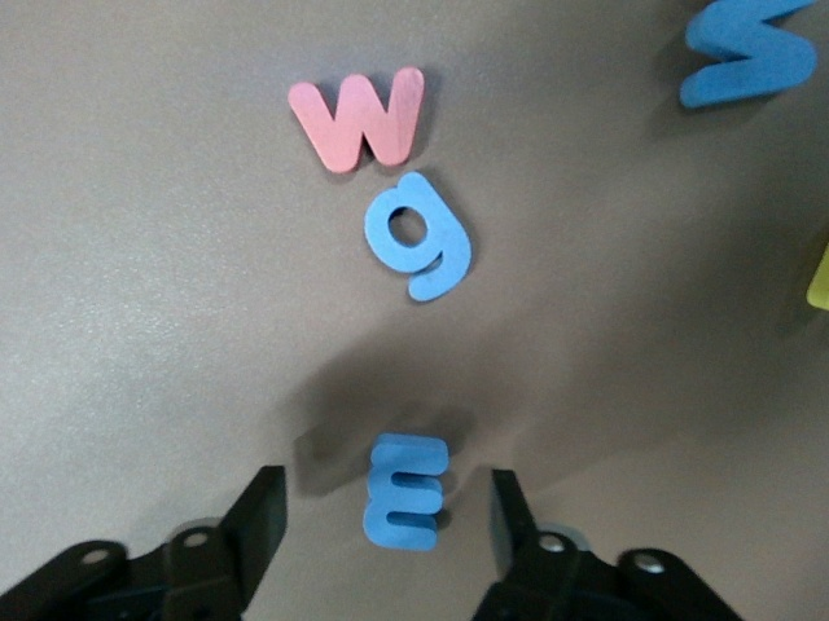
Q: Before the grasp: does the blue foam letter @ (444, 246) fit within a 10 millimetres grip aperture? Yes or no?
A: No.
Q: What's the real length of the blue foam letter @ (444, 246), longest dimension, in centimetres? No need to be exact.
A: 3
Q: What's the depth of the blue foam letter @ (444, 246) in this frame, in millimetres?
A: 137
